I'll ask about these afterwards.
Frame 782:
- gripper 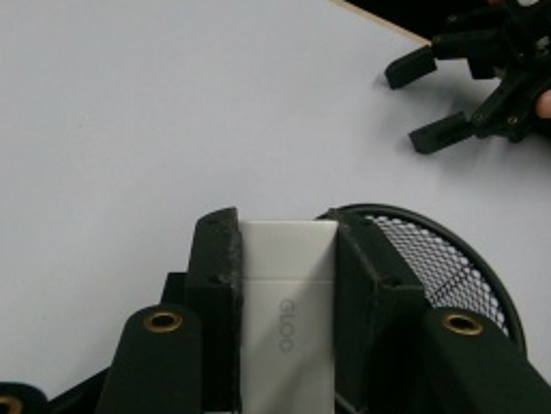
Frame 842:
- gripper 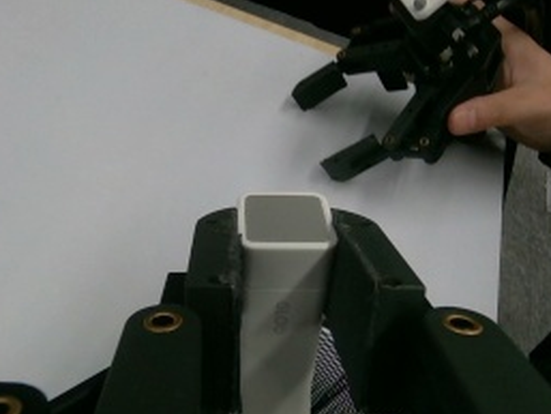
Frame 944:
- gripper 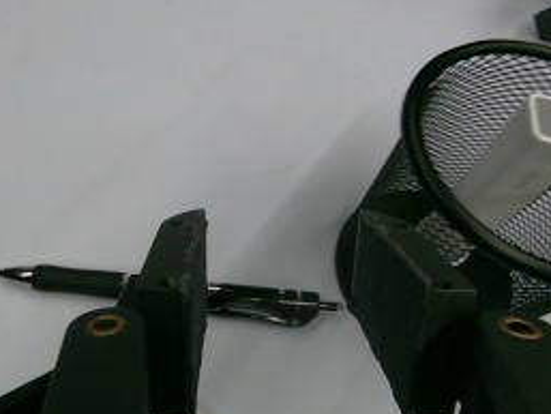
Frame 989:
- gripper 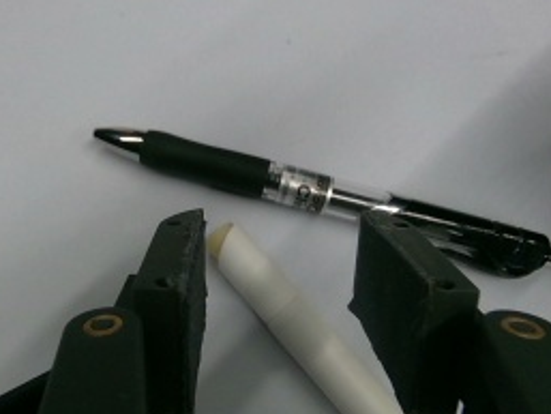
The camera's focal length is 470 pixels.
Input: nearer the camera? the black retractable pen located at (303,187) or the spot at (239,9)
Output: the black retractable pen located at (303,187)
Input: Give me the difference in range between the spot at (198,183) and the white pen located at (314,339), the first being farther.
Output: My estimate is 0.023 metres.
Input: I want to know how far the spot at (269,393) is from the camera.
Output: 0.126 metres or so.
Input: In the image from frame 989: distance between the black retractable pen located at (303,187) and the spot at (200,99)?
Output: Roughly 0.048 metres.
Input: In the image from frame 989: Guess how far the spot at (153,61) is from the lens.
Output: 0.157 metres, roughly.
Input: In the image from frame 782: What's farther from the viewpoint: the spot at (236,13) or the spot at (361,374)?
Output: The spot at (236,13) is the more distant one.
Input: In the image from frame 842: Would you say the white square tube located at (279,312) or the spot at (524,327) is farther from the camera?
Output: I'd go with the spot at (524,327).
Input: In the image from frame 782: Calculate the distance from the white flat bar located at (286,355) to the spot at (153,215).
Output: They're about 0.199 metres apart.
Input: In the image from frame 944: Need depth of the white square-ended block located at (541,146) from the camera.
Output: Close to 0.150 metres.
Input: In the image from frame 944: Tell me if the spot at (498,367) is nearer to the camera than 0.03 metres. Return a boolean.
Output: false
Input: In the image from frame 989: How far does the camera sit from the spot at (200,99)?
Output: It's about 0.154 metres away.
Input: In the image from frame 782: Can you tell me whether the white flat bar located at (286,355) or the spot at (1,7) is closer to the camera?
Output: the white flat bar located at (286,355)
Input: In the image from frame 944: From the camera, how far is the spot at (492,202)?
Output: 0.179 metres.
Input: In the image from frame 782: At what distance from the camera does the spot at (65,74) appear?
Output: Estimated at 0.331 metres.
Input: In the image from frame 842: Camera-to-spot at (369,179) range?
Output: The depth is 0.341 metres.
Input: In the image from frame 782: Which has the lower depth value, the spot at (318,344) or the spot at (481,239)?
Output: Looks like the spot at (318,344).
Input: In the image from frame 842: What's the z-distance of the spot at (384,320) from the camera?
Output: About 0.076 metres.
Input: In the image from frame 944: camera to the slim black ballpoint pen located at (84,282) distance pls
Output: Somewhere near 0.191 metres.
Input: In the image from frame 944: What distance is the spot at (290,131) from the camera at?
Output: 0.259 metres from the camera.
